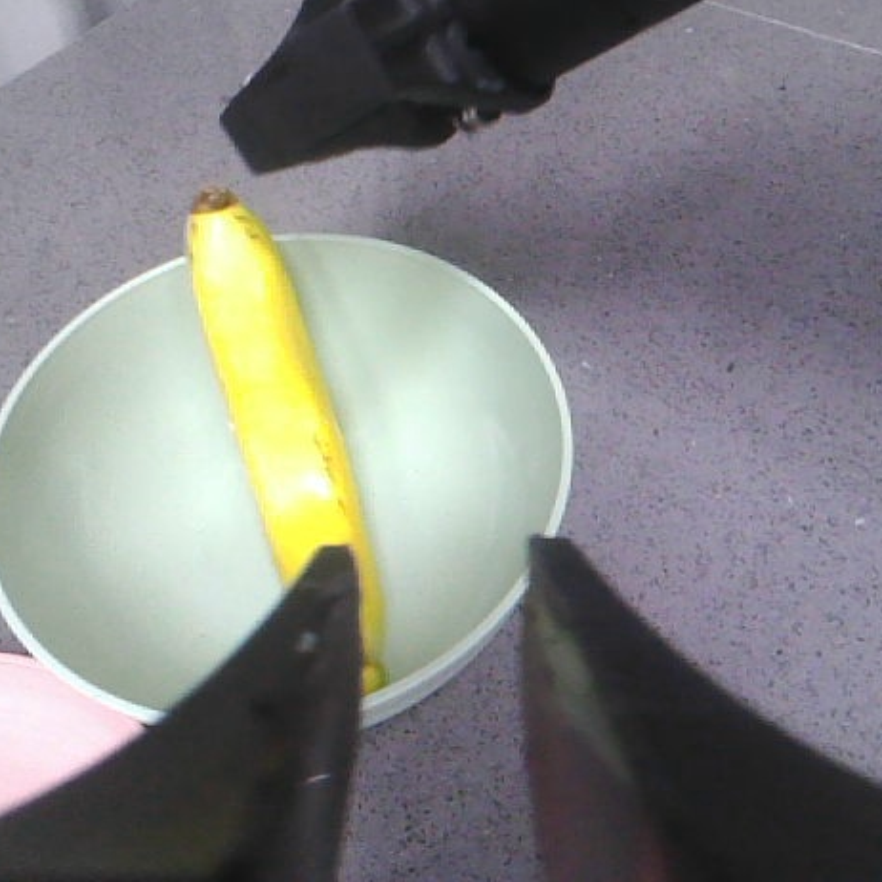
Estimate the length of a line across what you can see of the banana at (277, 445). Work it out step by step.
Real span ≈ 3.7 cm
Edges: (242, 456), (338, 426)
Span in pixels = √((338 − 242)² + (456 − 426)²) = 101 px
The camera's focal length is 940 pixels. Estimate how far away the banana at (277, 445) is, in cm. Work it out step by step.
Distance from the camera = focal length × real span ÷ span in pixels = 940 × 3.7 ÷ 101 = 34.4 cm
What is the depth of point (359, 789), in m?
0.34
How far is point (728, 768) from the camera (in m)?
0.07
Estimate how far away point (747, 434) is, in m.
0.43
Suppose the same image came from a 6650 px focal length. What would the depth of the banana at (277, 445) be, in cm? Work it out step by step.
Distance from the camera = focal length × real span ÷ span in pixels = 6650 × 3.7 ÷ 101 = 243.6 cm
